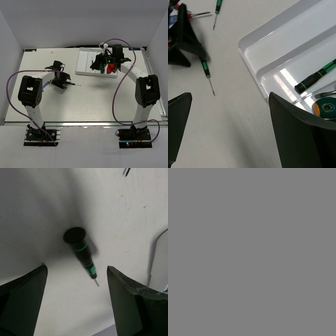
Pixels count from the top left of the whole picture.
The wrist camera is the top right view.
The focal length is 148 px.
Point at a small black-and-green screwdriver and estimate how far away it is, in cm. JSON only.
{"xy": [205, 68], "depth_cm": 36.2}
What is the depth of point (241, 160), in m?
0.285
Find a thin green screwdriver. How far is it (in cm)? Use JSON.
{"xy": [320, 75], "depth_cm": 25.8}
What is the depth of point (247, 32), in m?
0.354
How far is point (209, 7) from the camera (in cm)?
42.2
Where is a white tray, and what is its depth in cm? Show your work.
Pixel: (292, 44)
Opposite edges: (290, 7), (331, 82)
Size in pixels = sqrt((331 - 290)**2 + (82 - 7)**2) = 85 px
Actual size ~ 16.4 cm
Depth = focal length * actual size / size in pixels = 148 * 16.4 / 85 = 28.6 cm
